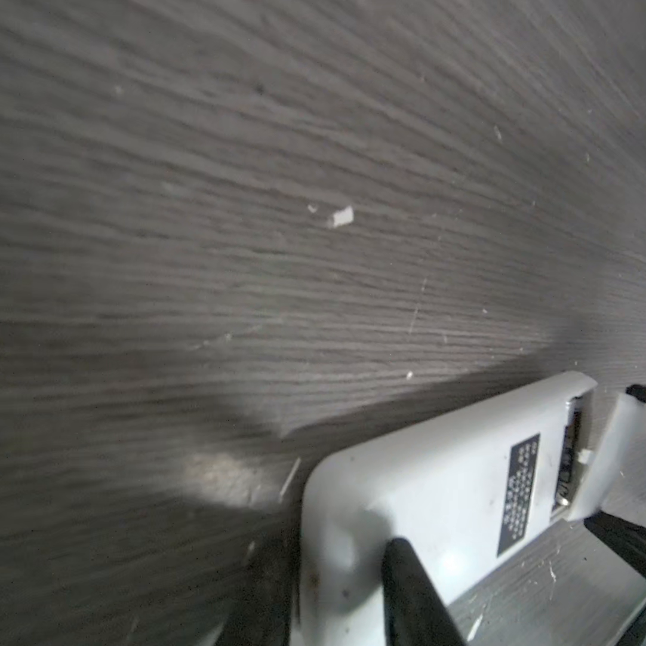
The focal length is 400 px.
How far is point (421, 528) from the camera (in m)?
0.100
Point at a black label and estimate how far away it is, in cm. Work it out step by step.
Location: (524, 454)
Edge pixels: (511, 545), (525, 440)
Span in the image = sqrt((525 - 511)**2 + (545 - 440)**2) = 106 px
Real span ~ 3.4 cm
Depth = focal length * real span / span in the image = 400 * 3.4 / 106 = 12.8 cm
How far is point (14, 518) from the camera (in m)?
0.062
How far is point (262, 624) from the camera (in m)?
0.068
